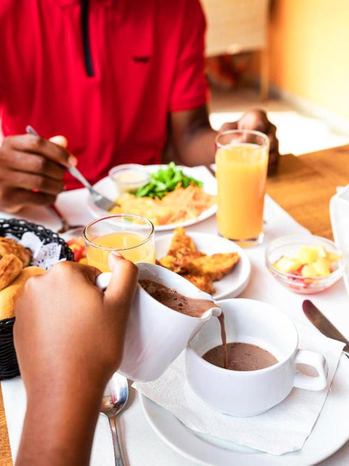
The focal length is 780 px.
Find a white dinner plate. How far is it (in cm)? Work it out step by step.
Position in the image: (188, 171)
Edges: (88, 197), (216, 191)
Apparent size = √((216 − 88)² + (197 − 191)²) = 128 px
Real size ≈ 18.6 cm
Depth = focal length × real size / apparent size = 780 × 18.6 / 128 = 113.3 cm
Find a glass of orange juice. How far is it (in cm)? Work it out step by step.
Position in the image: (241, 184)
Edges: (241, 245), (242, 129)
Apparent size = √((242 − 241)² + (245 − 129)²) = 116 px
Real size ≈ 14.2 cm
Depth = focal length × real size / apparent size = 780 × 14.2 / 116 = 95.5 cm
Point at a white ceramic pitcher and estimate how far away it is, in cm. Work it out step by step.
Position in the image: (157, 324)
Edges: (142, 381), (172, 272)
Apparent size = √((172 − 142)² + (381 − 272)²) = 113 px
Real size ≈ 9.2 cm
Depth = focal length × real size / apparent size = 780 × 9.2 / 113 = 63.5 cm
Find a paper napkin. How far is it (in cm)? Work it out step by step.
Position in the image: (255, 428)
Edges: (132, 386), (325, 397)
Apparent size = √((325 − 132)² + (397 − 386)²) = 193 px
Real size ≈ 17.1 cm
Depth = focal length × real size / apparent size = 780 × 17.1 / 193 = 69.1 cm
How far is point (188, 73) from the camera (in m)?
1.35
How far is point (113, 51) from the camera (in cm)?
126.4
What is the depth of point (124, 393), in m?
0.72
